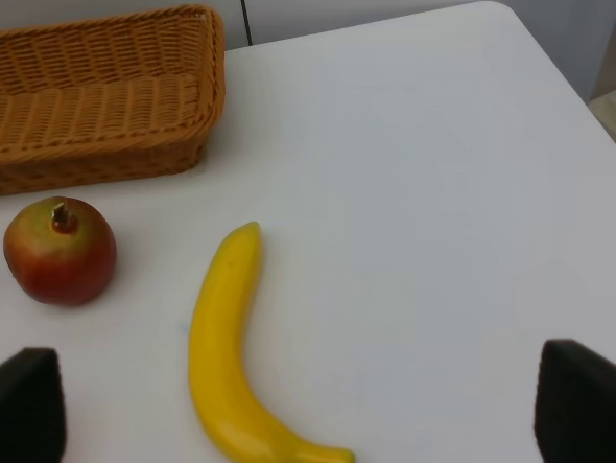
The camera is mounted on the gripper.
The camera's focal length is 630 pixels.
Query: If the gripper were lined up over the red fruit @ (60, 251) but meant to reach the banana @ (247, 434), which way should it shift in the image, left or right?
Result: Right
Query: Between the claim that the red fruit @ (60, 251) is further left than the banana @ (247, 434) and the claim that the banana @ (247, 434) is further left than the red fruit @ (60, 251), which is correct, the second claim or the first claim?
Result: The first claim
